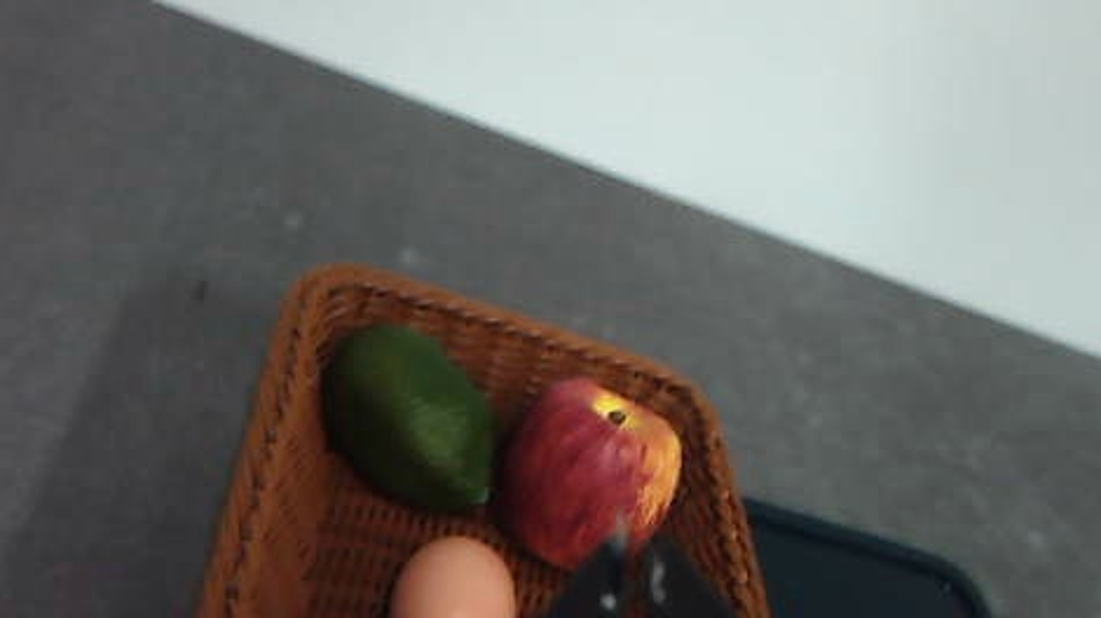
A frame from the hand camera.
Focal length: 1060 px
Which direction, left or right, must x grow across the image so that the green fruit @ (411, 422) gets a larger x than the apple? left
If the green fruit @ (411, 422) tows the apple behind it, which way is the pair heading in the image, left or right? left
